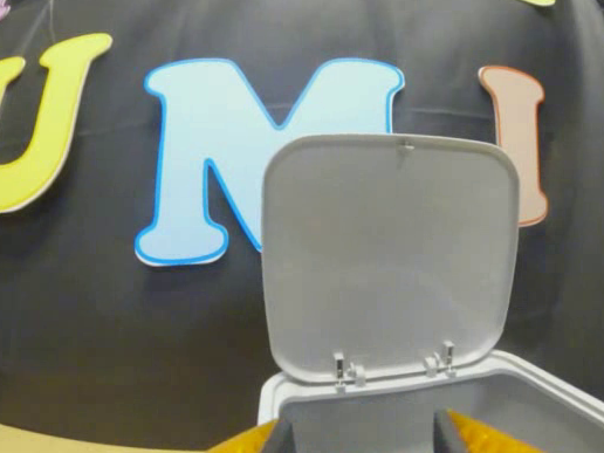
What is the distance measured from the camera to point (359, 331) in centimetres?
28.0

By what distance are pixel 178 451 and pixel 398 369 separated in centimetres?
48.6

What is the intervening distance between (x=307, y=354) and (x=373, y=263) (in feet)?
0.313

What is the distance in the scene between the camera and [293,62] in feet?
1.790

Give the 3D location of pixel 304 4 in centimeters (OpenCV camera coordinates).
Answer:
(-1.2, -44.2, 54.9)

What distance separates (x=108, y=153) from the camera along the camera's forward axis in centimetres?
50.7

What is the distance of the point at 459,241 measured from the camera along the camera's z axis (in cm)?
28.3

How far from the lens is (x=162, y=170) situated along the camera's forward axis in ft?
1.687

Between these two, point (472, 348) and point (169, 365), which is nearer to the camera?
point (472, 348)

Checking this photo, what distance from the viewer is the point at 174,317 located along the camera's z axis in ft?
1.716

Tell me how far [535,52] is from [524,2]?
0.577 ft

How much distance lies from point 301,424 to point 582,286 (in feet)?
2.342

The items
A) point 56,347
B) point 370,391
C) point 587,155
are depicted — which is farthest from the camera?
point 587,155

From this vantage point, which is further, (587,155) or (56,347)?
(587,155)

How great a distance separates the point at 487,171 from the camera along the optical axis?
0.282m

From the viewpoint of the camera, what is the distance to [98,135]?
0.504m

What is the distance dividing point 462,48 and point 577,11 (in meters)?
0.549

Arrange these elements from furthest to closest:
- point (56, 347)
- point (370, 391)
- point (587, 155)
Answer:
point (587, 155)
point (56, 347)
point (370, 391)

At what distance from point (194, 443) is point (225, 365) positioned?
187 millimetres

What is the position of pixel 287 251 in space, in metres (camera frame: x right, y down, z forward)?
(-0.011, 0.020, 0.268)

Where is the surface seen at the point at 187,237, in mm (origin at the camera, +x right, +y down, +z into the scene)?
(-165, 15, 521)

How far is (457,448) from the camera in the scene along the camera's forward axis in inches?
3.70
